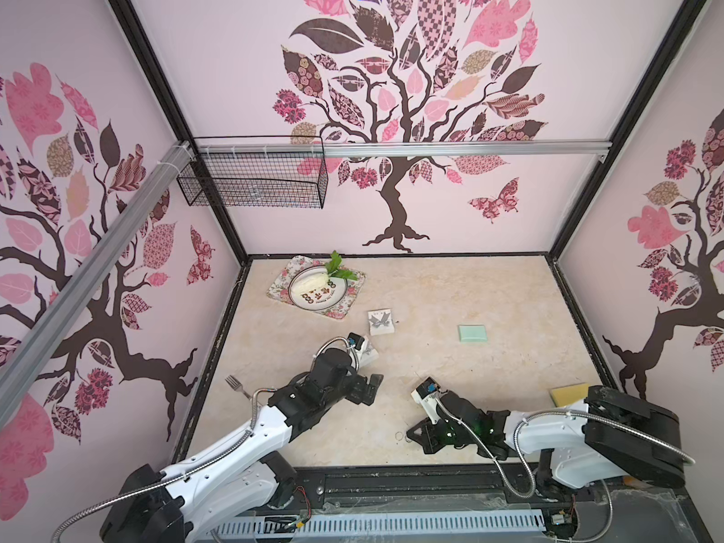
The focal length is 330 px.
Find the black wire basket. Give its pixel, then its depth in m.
(230, 171), 0.966 m
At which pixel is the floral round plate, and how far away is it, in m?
(314, 289), 1.108 m
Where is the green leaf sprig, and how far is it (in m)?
(332, 267), 1.151 m
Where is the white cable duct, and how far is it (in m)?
(524, 521), 0.717 m
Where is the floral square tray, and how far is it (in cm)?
(340, 310), 107.2 cm
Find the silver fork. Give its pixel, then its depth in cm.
(230, 379), 91.4 cm
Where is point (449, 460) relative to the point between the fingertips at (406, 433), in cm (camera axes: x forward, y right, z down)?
-2.3, 10.4, 5.5
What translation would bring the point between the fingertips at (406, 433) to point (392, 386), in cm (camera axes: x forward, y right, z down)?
9.6, -3.1, -8.9
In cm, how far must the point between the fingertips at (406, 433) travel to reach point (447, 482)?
14.1
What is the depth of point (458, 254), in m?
1.224
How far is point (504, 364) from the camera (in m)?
0.949
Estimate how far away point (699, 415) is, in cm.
62.4
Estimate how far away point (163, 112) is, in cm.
82.7
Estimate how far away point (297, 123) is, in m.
0.901
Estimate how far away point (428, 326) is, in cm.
103.9
